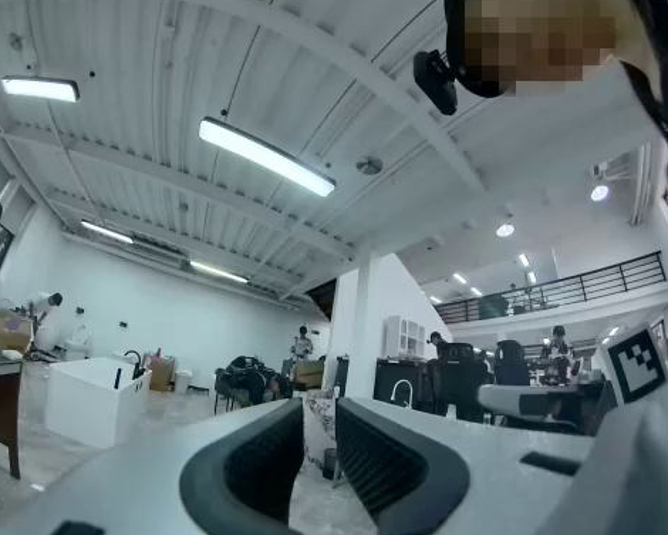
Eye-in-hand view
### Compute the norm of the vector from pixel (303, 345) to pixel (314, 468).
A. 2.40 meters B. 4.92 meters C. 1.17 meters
A. 2.40 meters

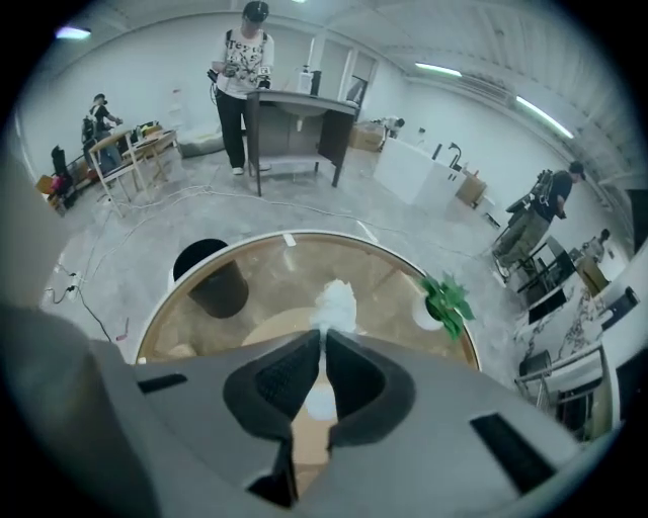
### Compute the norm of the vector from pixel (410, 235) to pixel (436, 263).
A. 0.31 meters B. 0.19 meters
A. 0.31 meters

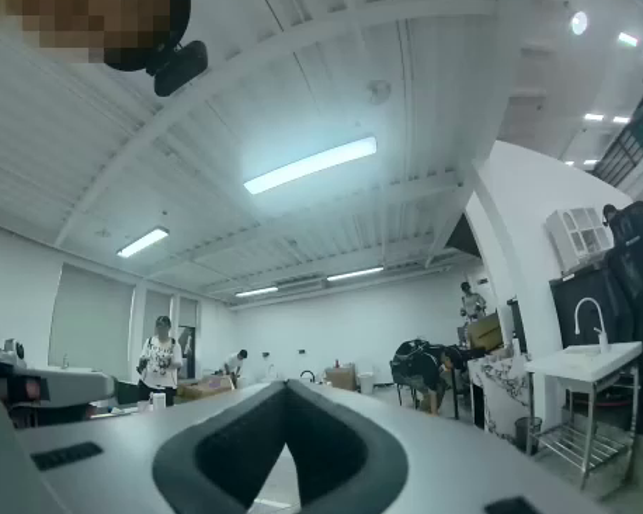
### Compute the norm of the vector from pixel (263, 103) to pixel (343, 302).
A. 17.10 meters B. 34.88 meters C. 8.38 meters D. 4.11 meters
D. 4.11 meters

